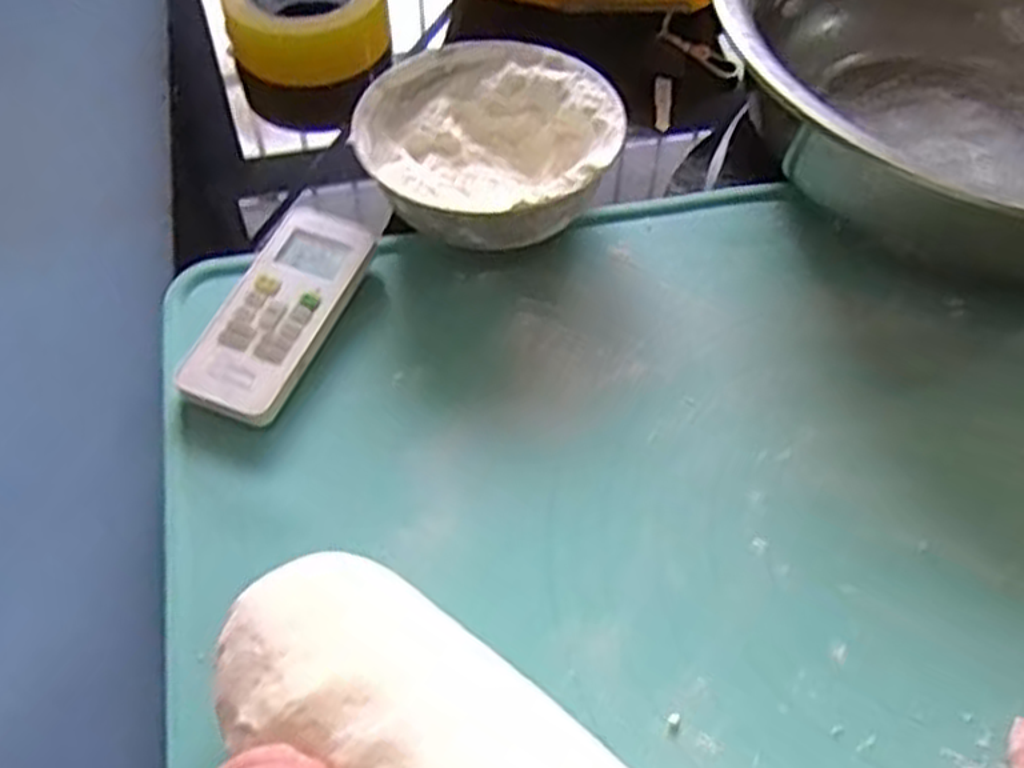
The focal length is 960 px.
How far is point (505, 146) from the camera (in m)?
0.52
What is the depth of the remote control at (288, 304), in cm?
50.8
